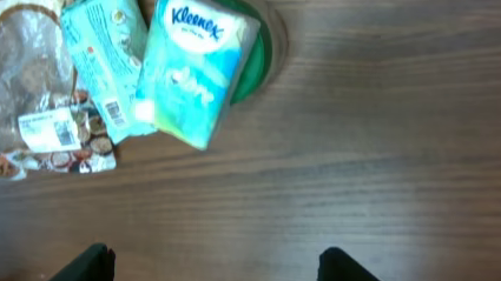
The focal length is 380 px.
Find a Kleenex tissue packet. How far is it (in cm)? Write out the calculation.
Location: (202, 34)
Endpoints: (159, 128), (212, 2)
Size in the image = sqrt((212 - 159)^2 + (128 - 2)^2) = 137 px
Real size ≈ 7.3 cm
Depth = focal length * real size / size in the image = 380 * 7.3 / 137 = 20.2 cm
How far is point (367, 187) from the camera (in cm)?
30.1
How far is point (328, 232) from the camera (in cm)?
32.2
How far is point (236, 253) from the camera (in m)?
0.355
